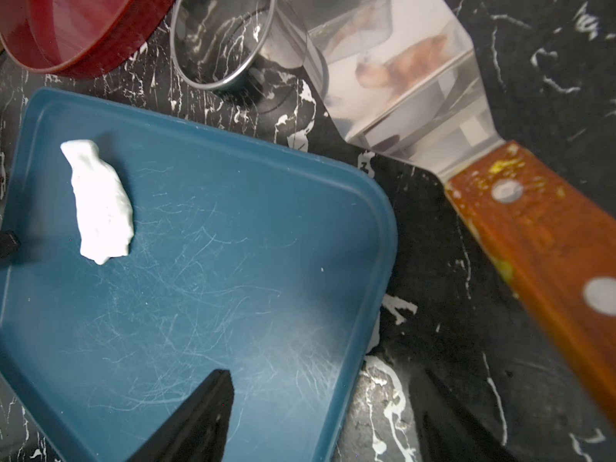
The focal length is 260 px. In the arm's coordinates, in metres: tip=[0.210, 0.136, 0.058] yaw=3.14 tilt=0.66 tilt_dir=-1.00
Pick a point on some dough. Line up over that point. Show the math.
Dough: pixel (102, 203)
Going straight down, the gripper lands at: (352, 348)
Error right in the image ≈ -0.198 m
Error up in the image ≈ 0.081 m
Image right, in the arm's axes = (cos(yaw), sin(yaw)) = (cos(3.14), sin(3.14)) = (-1.000, 0.002)
Image up, in the arm's axes = (-sin(yaw), cos(yaw)) = (-0.002, -1.000)
Move = error right × image right + error up × image up = -0.198 × (-1.000, 0.002) + 0.081 × (-0.002, -1.000) = (0.198, -0.081) m
New position = tip + move = (0.210, 0.136) + (0.198, -0.081) = (0.408, 0.055) m
Length of the move = √(0.198² + (-0.081)²) = 0.214 m
Lined up already (within 0.02 m)? 0.214 ≥ 0.02, so no
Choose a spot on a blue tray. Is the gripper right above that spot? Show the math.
Blue tray: pixel (246, 286)
Going straight down, the gripper lands at: (352, 348)
Error right in the image ≈ -0.066 m
Error up in the image ≈ 0.026 m
Image right, in the arm's axes = (cos(yaw), sin(yaw)) = (cos(3.14), sin(3.14)) = (-1.000, 0.002)
Image up, in the arm's axes = (-sin(yaw), cos(yaw)) = (-0.002, -1.000)
Move = error right × image right + error up × image up = -0.066 × (-1.000, 0.002) + 0.026 × (-0.002, -1.000) = (0.066, -0.026) m
New position = tip + move = (0.210, 0.136) + (0.066, -0.026) = (0.276, 0.110) m
Length of the move = √(0.066² + (-0.026)²) = 0.071 m
Lined up (within 0.02 m)? 0.071 ≥ 0.02, so no
